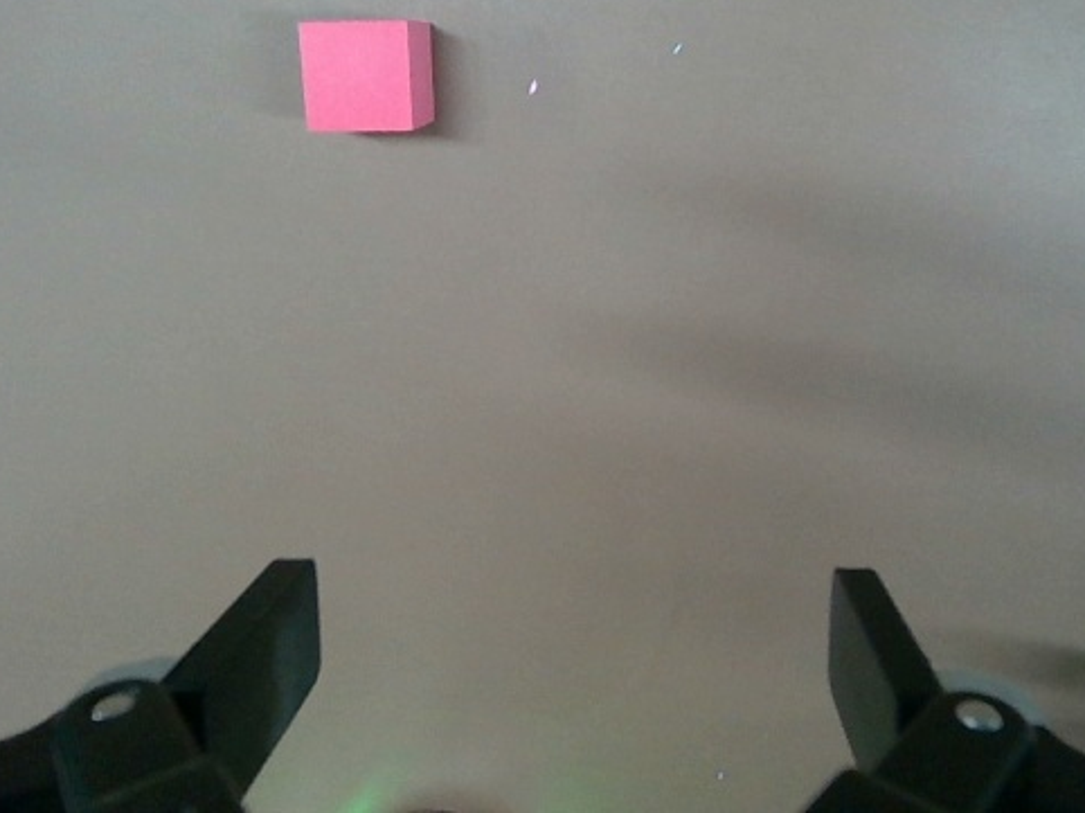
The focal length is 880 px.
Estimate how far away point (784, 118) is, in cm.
54.4
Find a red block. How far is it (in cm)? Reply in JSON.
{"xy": [370, 75], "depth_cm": 47.8}
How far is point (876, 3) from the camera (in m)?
0.53
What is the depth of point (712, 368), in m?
0.59
